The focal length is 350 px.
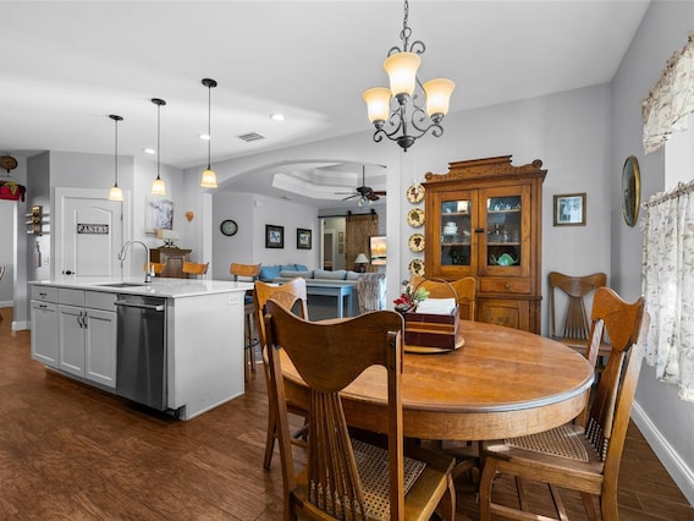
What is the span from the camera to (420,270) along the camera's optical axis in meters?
3.93

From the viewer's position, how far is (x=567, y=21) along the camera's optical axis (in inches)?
91.7

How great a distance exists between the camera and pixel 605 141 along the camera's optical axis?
3155 millimetres

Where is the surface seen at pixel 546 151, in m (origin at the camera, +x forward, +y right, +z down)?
(3.39, 1.94, -1.06)

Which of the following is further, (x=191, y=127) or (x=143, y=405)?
(x=191, y=127)

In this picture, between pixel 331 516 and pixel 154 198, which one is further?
pixel 154 198

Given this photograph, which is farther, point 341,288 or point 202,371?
point 341,288

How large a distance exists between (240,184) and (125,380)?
528cm

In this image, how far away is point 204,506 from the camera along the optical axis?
163 centimetres

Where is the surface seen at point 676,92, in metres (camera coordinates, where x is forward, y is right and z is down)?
(1.73, 1.63, -0.83)

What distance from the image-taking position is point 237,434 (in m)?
2.29

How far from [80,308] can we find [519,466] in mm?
3305

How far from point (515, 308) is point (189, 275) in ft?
16.7

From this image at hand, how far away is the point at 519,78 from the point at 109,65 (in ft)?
11.5

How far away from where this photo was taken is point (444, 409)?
35.7 inches

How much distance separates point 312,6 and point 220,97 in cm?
164

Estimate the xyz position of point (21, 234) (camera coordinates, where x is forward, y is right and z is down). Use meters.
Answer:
(5.59, -5.25, -0.43)

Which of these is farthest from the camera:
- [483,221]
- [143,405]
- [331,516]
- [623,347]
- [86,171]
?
[86,171]

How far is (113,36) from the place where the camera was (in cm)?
248

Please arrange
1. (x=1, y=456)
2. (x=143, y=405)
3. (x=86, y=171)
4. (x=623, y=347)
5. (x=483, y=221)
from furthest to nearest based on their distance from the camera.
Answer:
(x=86, y=171) > (x=483, y=221) > (x=143, y=405) > (x=1, y=456) > (x=623, y=347)

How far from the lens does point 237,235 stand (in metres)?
8.23

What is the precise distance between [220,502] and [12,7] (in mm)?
3207

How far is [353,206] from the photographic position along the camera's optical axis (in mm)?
9899
